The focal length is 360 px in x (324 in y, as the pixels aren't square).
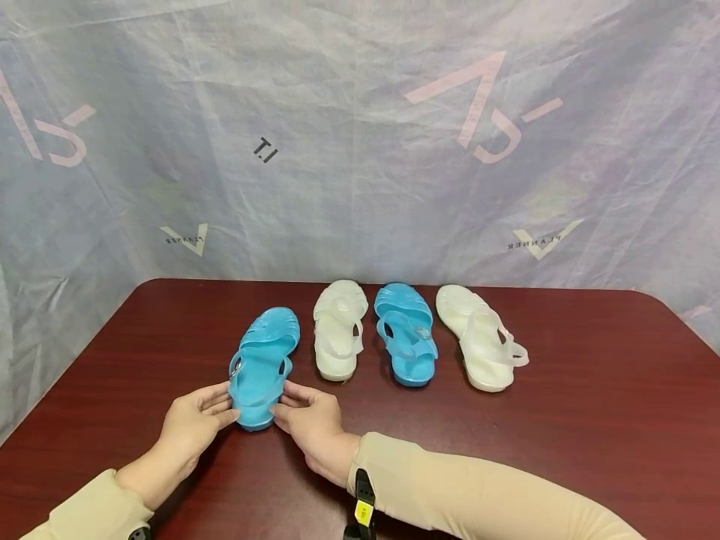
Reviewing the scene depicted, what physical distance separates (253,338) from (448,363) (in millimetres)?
303

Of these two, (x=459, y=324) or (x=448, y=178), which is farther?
(x=459, y=324)

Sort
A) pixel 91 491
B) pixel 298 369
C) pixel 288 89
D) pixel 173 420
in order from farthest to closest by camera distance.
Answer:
pixel 298 369 > pixel 288 89 > pixel 173 420 > pixel 91 491

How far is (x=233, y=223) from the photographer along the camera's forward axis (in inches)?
23.39

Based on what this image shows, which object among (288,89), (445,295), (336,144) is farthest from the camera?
(445,295)

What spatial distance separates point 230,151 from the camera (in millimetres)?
487

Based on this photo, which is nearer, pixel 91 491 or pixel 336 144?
pixel 91 491

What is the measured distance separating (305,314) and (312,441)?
0.281 metres

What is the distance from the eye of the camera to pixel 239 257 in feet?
2.196

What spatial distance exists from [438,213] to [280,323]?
32.1 centimetres

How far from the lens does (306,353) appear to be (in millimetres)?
568

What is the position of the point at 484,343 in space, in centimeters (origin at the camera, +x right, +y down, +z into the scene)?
(17.9, 11.8, 53.7)

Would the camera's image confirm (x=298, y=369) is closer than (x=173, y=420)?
No

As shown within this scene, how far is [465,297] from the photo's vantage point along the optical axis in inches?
25.47

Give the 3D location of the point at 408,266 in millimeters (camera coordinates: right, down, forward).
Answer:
(91, -7, 685)

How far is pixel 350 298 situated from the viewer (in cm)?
61.8

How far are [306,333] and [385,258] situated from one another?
20.8 cm

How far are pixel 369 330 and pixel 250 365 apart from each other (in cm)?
20.5

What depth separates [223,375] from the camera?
0.527m

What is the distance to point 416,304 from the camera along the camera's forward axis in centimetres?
62.6

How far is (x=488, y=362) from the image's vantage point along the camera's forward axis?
0.521m

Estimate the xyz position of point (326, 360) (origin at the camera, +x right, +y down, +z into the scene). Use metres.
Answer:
(-0.050, 0.147, 0.517)

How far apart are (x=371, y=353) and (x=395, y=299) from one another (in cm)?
12.1
